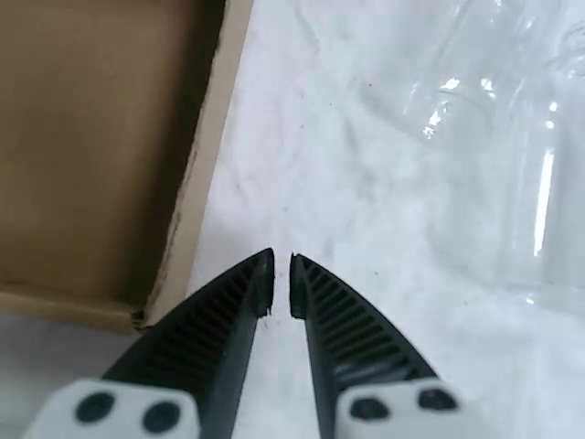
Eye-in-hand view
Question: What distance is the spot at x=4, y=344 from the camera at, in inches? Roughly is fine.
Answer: 6

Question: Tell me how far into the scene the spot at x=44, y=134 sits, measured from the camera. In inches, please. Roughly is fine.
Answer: 6

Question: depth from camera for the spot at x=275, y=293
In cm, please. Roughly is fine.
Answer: 16

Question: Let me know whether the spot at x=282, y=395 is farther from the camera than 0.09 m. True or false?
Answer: true

